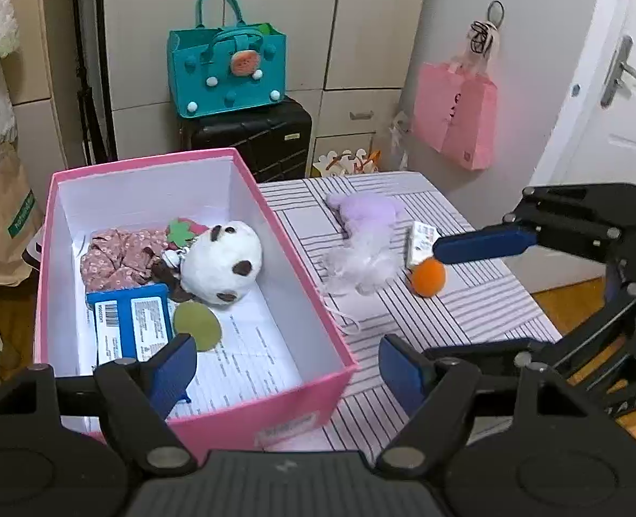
- If I'm looking through this camera, how far away is the spot at pixel (87, 223) in cm? Spell it out.
- forty centimetres
- From this vantage point, how far off is the spot at pixel (273, 176) in cm? Spell it out.
- one hundred thirteen centimetres
- Could you work out the distance between the spot at pixel (532, 378) and the spot at pixel (201, 380) in cm? Spell it out.
- thirty centimetres
- From where the camera stands, is the spot at pixel (588, 413) or the spot at pixel (532, 378) closer?
- the spot at pixel (588, 413)
- distance camera the spot at pixel (201, 380)
Answer in cm. Spell it out.
- thirty-four centimetres
- what depth is the spot at pixel (118, 278) at
Answer in cm. Spell it out.
- thirty-six centimetres
- In the actual world, the spot at pixel (87, 223) is how far from the spot at pixel (118, 278) in cm? Spell it out.
- nine centimetres
- What depth does the camera see the spot at pixel (134, 53) at in cm? Spell it out.
- ninety centimetres
